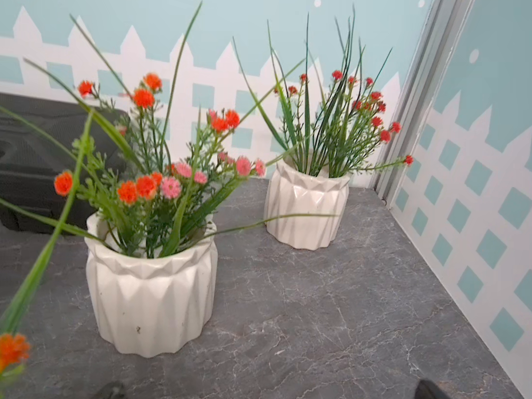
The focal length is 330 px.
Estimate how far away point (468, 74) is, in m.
0.400
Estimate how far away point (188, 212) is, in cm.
20.3
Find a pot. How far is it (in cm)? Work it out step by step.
Location: (150, 296)
Edge pixels: (91, 298), (213, 297)
Span in pixels = sqrt((213 - 91)**2 + (298 - 297)**2) = 122 px
Actual span ~ 8.1 cm
Distance = focal length * actual span / span in pixels = 330 * 8.1 / 122 = 21.9 cm
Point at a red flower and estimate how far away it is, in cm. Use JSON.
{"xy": [62, 179], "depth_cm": 15.6}
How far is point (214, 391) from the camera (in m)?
0.226
